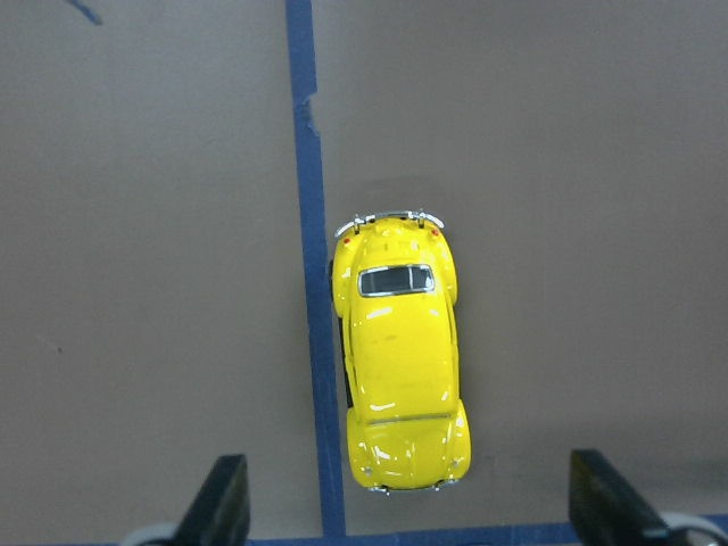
Q1. Would the car make it through a 3 inches-wide passage?
(1) No
(2) Yes
A1. (2)

Q2. real length of the car?
(1) 6.1 inches
(2) 12.7 inches
(3) 8.8 inches
(4) 4.2 inches
A2. (4)

